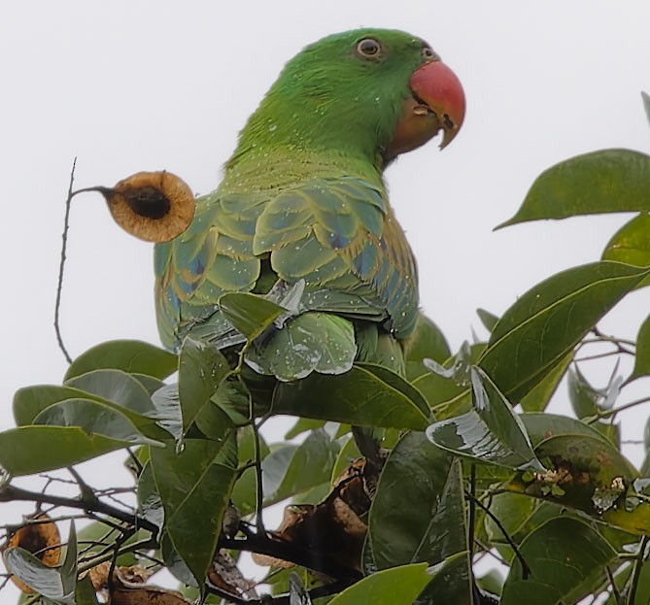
### Can I get the width of the thin twig @ column 62, row 266? Tell me briefly.
About 2mm, judging by the image.

### Work out how long the thin twig @ column 62, row 266 is. Tell me briefly.
78mm, roughly.

### What's the z-distance of the thin twig @ column 62, row 266 from the camera? Tell me briefly.
574mm from the camera.

### How far into the scene is the green leaf @ column 553, row 323, counting from the camera? Tell me briefly.
About 548mm from the camera.

### How far off is the brown seed pod @ column 151, row 205 from whoever took this picture? Tell me briefly.
589mm.

### What's the biggest dimension of the brown seed pod @ column 151, row 205? Tell me briefly.
Maybe 43mm.

